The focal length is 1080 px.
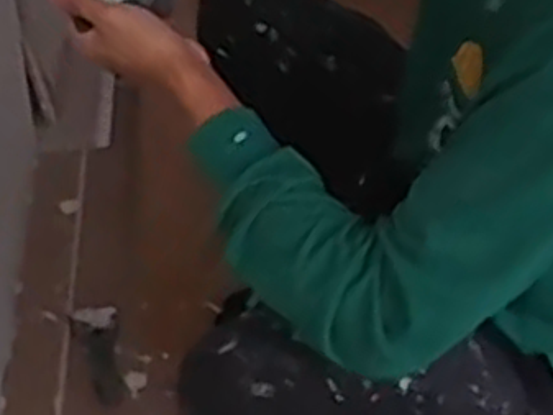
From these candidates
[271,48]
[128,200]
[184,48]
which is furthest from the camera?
[128,200]

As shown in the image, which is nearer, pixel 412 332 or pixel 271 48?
pixel 412 332

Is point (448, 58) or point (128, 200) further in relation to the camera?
point (128, 200)

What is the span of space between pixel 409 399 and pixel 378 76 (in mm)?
432

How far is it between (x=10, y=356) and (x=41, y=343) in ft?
0.15

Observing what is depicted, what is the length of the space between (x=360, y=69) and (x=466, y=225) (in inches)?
19.74

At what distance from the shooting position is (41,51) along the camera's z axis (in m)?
1.93

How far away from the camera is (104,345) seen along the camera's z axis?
1532mm

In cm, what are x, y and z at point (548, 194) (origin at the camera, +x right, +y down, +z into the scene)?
(21.1, -1.0, 82.7)

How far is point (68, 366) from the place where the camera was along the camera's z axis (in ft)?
4.93

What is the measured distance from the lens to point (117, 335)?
1539 mm

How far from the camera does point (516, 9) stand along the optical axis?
792 millimetres

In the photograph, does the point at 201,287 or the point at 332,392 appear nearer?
the point at 332,392

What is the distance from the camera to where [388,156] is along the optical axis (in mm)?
1041

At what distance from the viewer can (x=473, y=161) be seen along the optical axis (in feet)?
2.62

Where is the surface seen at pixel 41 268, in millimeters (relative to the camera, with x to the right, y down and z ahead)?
(-356, 93, 1655)

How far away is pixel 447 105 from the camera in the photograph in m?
0.92

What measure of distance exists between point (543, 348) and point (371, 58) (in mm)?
415

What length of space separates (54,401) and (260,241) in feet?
2.43

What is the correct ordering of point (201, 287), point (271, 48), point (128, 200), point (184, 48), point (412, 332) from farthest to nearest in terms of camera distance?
point (128, 200), point (201, 287), point (271, 48), point (184, 48), point (412, 332)

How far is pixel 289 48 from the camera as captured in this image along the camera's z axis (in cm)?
116.9

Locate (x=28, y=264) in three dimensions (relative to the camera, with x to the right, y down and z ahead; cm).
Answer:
(-37.6, 8.8, 165.7)

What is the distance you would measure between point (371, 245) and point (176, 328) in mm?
742
